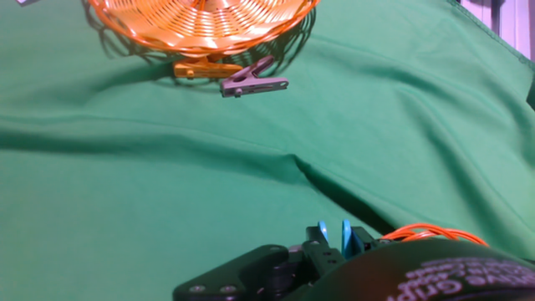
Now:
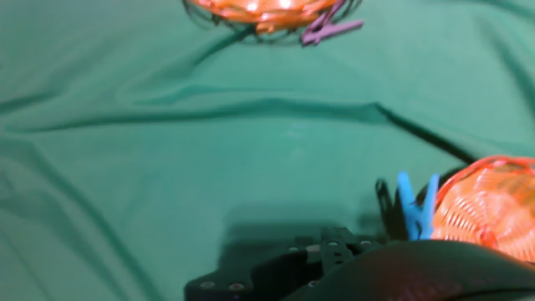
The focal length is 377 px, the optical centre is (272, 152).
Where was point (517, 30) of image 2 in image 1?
[438, 111]
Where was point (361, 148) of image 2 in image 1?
[274, 207]
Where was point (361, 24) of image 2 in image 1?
[285, 83]
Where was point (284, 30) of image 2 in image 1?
[205, 78]
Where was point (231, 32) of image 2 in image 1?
[145, 63]
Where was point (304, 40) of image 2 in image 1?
[225, 87]
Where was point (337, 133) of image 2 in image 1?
[248, 186]
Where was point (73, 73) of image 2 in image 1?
out of view
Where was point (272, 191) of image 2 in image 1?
[157, 247]
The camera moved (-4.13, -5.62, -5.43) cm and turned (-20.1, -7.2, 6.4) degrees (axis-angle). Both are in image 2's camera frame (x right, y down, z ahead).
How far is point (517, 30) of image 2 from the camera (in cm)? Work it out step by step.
Same point in image 1: (438, 111)
Lens distortion: small
Corrected for the turn = (438, 111) rotated by (20.1, 7.2, -6.4) degrees = (509, -69)
Disparity in y = -69 - 30 = -99 px
Pixels from centre = -69 - 152 = -221 px
Depth = (focal length * move down - pixels from centre * move ahead) / disparity = (377 * (-5.62) - (-221) * (-5.43)) / (-99) = (-2118.74 - 1200.03) / (-99) = -3318.77 / (-99) = 33.5 cm
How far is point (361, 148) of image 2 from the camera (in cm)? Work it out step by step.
Same point in image 1: (274, 207)
Lens distortion: small
Corrected for the turn = (274, 207) rotated by (20.1, 7.2, -6.4) degrees = (321, 70)
Disparity in y = 70 - 148 = -78 px
Pixels from centre = 70 - 152 = -82 px
Depth = (focal length * move down - pixels from centre * move ahead) / disparity = (377 * (-5.62) - (-82) * (-5.43)) / (-78) = (-2118.74 - 445.26) / (-78) = -2564 / (-78) = 32.9 cm
